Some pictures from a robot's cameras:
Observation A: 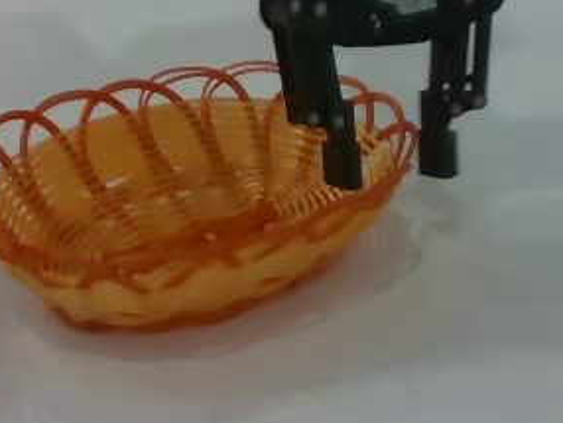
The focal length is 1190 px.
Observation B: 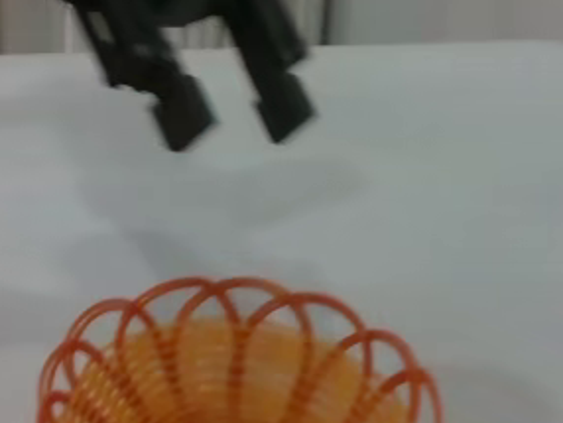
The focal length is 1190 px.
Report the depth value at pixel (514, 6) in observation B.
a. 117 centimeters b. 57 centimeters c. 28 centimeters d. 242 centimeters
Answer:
a
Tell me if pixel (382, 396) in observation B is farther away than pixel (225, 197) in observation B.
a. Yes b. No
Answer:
b
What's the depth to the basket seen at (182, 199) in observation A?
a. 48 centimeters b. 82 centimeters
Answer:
a
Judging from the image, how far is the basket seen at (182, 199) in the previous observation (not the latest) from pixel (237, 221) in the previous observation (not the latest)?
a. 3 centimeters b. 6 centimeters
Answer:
a
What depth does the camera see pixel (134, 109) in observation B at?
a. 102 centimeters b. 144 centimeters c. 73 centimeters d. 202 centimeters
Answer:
c
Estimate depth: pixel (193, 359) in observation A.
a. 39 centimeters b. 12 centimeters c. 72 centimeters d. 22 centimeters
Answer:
a
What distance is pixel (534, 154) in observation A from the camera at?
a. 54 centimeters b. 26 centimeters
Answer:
a
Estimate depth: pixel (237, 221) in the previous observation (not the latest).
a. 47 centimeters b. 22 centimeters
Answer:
a
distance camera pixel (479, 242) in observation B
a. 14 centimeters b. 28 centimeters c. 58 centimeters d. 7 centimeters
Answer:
c
